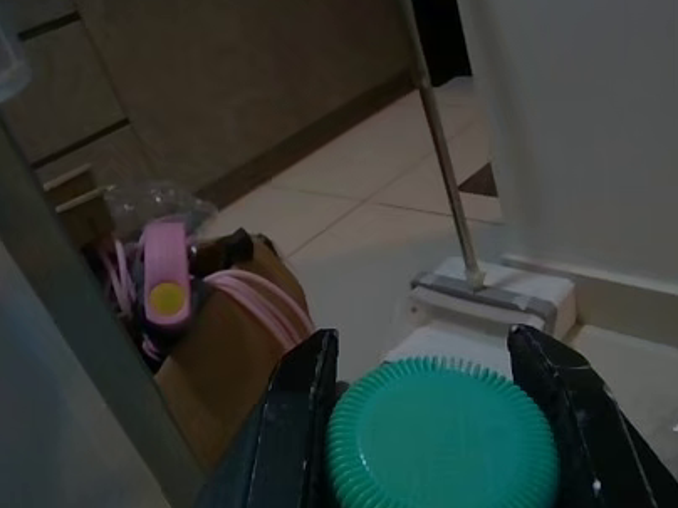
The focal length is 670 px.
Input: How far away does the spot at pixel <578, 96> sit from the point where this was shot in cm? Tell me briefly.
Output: About 78.0 centimetres.
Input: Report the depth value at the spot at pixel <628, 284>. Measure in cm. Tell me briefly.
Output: Roughly 85.1 centimetres.
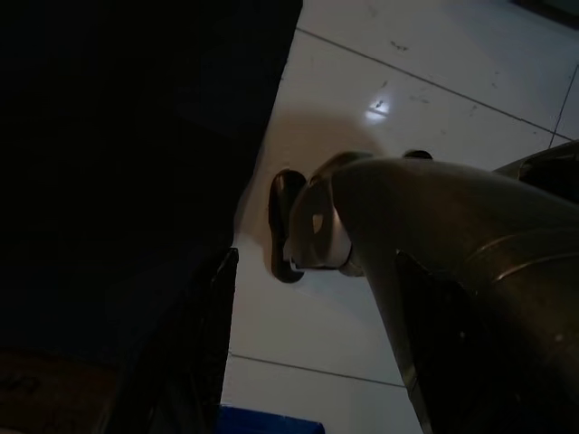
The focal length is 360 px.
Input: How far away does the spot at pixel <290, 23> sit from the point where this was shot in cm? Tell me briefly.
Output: About 57.1 centimetres.
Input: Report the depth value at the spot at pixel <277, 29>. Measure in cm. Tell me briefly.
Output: Roughly 56.7 centimetres.
